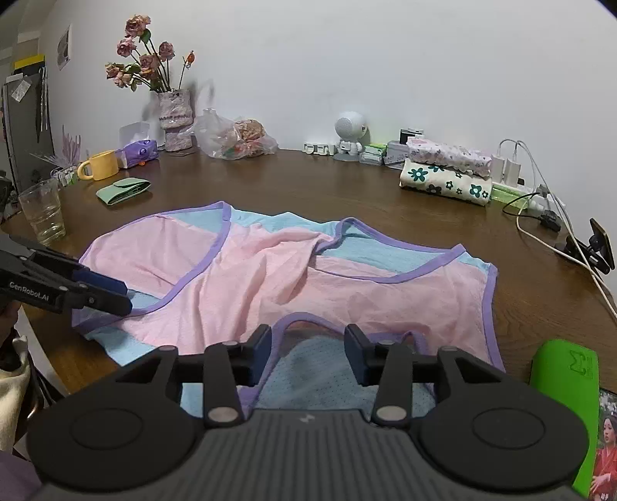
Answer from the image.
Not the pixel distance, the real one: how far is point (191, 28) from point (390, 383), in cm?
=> 124.0 centimeters
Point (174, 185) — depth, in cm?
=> 57.4 centimeters
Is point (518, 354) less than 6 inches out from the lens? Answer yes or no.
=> no
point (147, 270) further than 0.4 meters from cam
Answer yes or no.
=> no
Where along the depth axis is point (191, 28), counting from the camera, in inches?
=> 29.7 inches
